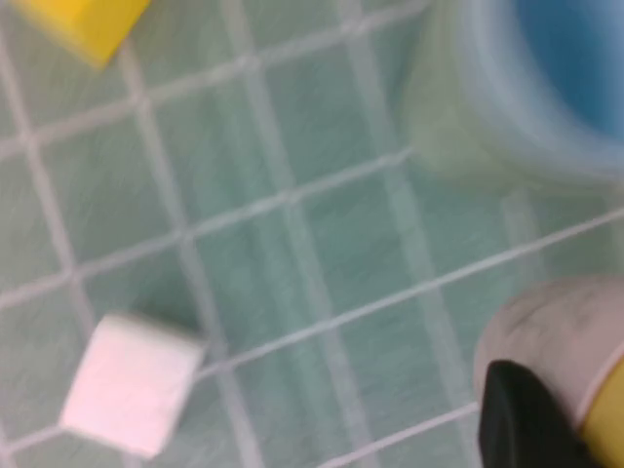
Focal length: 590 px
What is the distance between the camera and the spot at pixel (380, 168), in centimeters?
24.1 cm.

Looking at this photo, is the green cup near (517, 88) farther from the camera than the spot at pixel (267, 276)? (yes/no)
No.

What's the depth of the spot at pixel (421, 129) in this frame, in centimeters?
20.9 cm.

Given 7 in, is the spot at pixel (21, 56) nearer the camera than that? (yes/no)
No.

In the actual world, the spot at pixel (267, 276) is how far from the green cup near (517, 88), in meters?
0.128 m.

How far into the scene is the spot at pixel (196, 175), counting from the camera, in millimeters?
233 mm.

